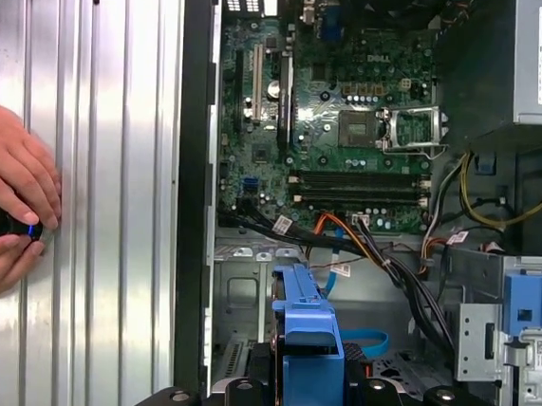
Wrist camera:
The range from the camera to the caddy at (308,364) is 0.124 meters.
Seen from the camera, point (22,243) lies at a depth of 0.419 meters.
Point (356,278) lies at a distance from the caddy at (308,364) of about 0.337 meters.
